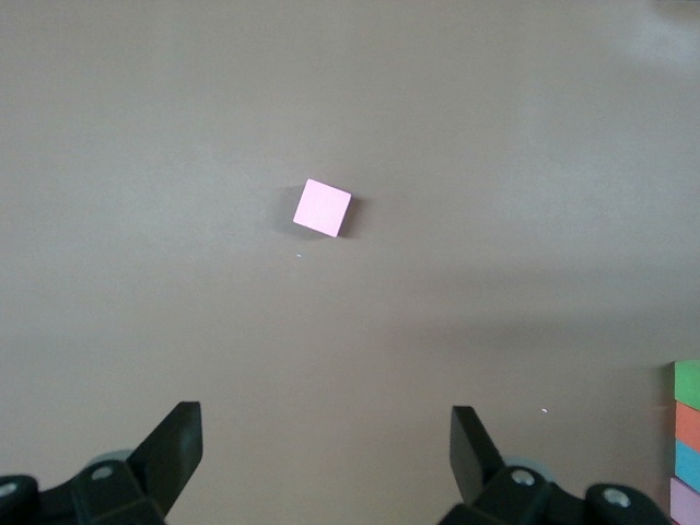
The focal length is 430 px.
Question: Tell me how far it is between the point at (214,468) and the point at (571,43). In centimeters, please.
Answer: Approximately 82.1 cm

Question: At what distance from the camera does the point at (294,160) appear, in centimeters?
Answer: Approximately 61.1 cm

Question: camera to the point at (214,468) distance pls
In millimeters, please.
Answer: Approximately 648 mm

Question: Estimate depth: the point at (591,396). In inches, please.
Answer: Approximately 25.1 in

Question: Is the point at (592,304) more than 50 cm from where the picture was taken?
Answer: Yes

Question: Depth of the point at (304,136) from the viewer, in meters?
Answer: Approximately 0.608 m

